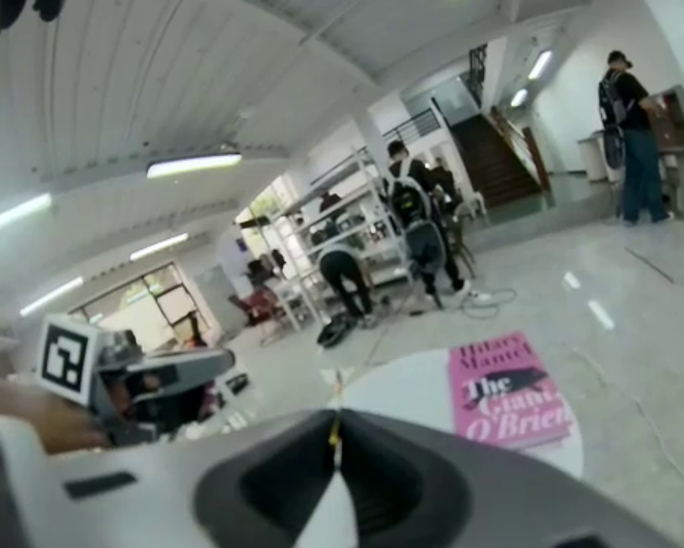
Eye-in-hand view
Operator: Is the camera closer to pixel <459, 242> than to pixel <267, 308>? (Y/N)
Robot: Y
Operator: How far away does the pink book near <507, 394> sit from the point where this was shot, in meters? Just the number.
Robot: 0.28
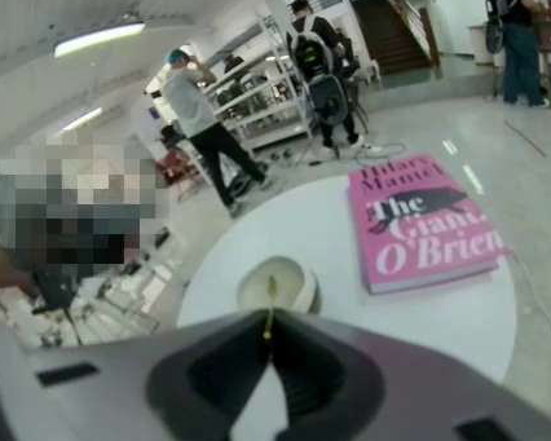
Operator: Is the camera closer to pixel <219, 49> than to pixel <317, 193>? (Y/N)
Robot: N
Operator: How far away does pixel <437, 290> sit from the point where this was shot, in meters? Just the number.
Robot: 0.17
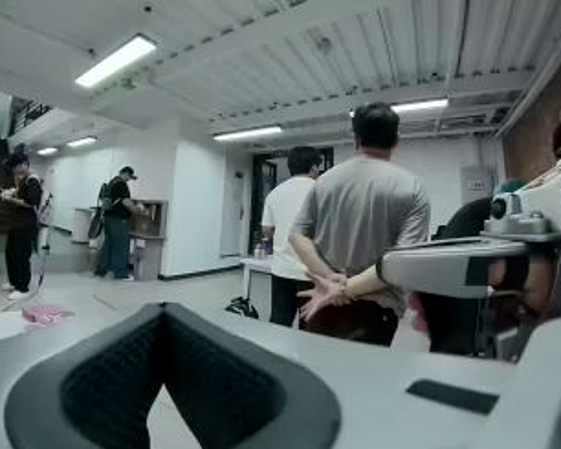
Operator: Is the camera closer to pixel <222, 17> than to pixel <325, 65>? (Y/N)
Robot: Y
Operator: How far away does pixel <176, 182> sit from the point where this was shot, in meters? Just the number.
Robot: 4.22
